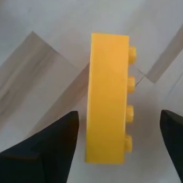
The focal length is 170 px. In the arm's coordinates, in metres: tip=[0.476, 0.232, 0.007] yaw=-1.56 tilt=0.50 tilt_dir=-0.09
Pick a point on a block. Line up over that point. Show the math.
Block: at (109, 99)
Where the gripper would land: (119, 117)
Error right in the image ≈ -0.009 m
Error up in the image ≈ 0.010 m
Image right, in the arm's axes = (cos(yaw), sin(yaw)) = (cos(-1.56), sin(-1.56)) = (0.011, -1.000)
Image up, in the arm's axes = (-sin(yaw), cos(yaw)) = (1.000, 0.011)
Move = error right × image right + error up × image up = -0.009 × (0.011, -1.000) + 0.010 × (1.000, 0.011) = (0.010, 0.009) m
Target = tip + move = (0.476, 0.232) + (0.010, 0.009) = (0.486, 0.241) m
Length of the move = √(0.010² + 0.009²) = 0.013 m
Already lined up (within 0.02 m)? 0.013 < 0.02, so yes
